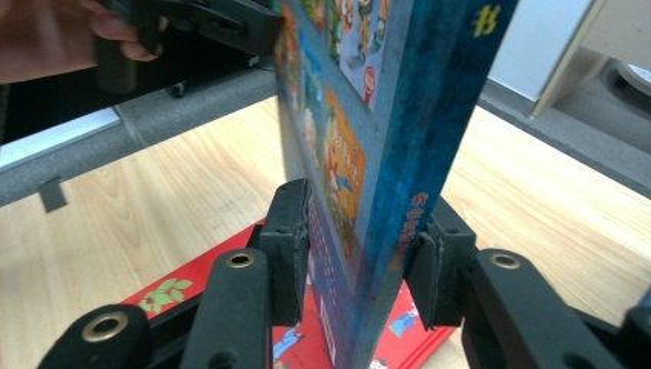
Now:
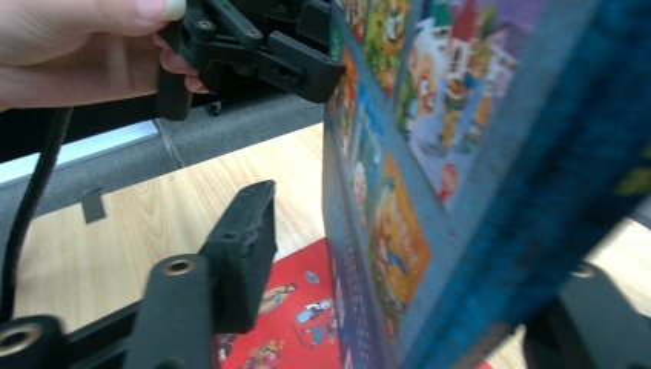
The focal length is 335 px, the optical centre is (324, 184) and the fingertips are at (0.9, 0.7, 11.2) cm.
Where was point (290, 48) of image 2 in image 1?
[228, 0]
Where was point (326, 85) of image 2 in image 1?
[266, 36]
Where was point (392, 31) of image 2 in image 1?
out of view
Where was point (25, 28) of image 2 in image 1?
out of view
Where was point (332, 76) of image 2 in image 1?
[272, 26]
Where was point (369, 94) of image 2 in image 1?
[306, 37]
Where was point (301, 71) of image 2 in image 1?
[241, 23]
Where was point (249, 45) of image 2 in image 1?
[183, 3]
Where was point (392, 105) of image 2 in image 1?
[324, 37]
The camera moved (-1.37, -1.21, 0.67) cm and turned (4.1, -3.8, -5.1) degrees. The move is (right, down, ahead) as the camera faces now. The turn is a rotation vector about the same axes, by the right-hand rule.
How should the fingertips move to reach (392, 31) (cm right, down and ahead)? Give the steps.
Match in image 1: out of view, so can't triangulate
Depth ≈ 10.2 cm
Right of the camera = (x - centre x) * depth / focal length = (392 - 324) * 10.2 / 335 = 2.1 cm
Down from the camera = (y - centre y) * depth / focal length = (31 - 184) * 10.2 / 335 = -4.7 cm
From the fingertips = (right, down, depth) - fingertips = (2.1, -4.7, 10.2) - (0.9, 0.7, 11.2) = (1.2, -5.4, -1.0) cm
Between the fingers? no
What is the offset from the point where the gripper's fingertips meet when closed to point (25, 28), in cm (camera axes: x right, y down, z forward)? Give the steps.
Match in image 1: out of view, so can't triangulate
Depth ≈ 16.6 cm
Right of the camera ≈ -15.0 cm
Down from the camera ≈ -7.8 cm
From the fingertips = (right, down, depth) - fingertips = (-15.0, -7.8, 16.6) - (0.9, 0.7, 11.2) = (-15.9, -8.5, 5.4) cm
Between the fingers? no
